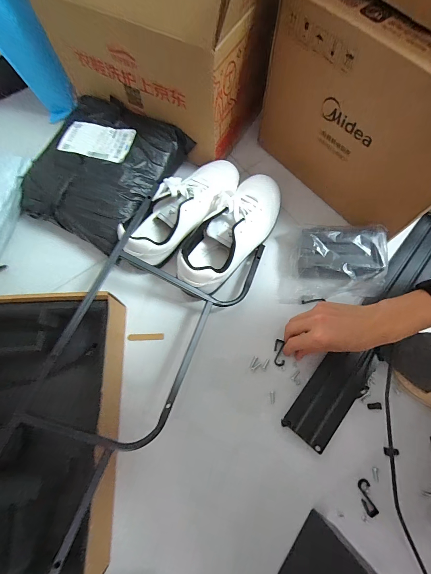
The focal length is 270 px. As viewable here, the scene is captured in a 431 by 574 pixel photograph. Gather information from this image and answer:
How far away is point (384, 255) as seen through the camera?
1.452 feet

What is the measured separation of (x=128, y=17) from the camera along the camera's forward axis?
1.329 ft

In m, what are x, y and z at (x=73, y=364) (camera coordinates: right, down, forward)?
(-0.228, 0.125, 0.439)

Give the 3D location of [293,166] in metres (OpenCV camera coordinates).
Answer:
(0.158, -0.245, 0.557)

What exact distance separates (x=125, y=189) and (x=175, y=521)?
1.808 ft

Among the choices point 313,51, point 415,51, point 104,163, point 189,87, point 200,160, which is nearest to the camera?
point 415,51

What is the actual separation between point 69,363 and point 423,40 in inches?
25.08

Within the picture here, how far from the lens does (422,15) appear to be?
358 mm

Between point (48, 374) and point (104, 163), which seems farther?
point (104, 163)

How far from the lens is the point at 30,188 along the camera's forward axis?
49.3 cm

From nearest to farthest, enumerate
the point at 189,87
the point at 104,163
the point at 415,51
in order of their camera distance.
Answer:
the point at 415,51, the point at 189,87, the point at 104,163

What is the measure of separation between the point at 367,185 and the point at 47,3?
598 millimetres

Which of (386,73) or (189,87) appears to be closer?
(386,73)

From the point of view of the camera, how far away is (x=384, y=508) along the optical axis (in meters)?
0.417

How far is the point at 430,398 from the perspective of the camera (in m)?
0.407

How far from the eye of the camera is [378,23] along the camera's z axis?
329 millimetres

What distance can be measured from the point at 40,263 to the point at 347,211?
58.2 centimetres

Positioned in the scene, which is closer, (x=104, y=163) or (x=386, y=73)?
(x=386, y=73)

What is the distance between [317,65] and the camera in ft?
1.280

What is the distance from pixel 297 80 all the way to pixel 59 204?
44.6 centimetres

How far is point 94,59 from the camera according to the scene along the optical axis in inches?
19.22

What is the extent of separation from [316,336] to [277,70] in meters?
0.445

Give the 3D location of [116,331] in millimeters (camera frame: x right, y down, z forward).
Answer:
(-167, 76, 463)
